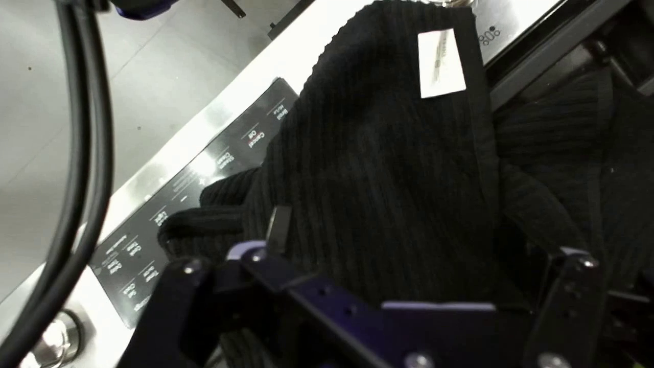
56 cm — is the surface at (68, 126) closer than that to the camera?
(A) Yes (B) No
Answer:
(B)
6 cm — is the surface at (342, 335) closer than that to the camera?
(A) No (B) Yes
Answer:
(A)
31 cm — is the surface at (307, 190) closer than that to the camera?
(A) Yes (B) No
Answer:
(A)
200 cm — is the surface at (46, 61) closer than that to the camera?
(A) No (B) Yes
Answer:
(B)
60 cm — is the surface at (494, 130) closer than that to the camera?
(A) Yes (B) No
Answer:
(A)
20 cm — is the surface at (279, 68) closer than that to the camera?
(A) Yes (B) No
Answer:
(B)
